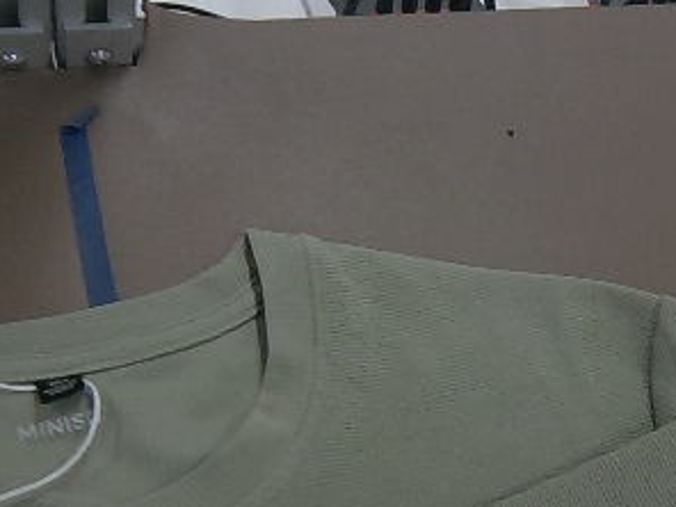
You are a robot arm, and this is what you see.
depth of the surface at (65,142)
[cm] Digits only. 43.2
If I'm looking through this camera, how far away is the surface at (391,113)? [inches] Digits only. 18.7
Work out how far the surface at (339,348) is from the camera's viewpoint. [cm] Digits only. 39.7
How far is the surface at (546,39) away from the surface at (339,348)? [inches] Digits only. 8.5
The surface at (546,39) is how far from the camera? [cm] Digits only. 52.3
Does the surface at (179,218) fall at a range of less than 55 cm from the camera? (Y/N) Y.
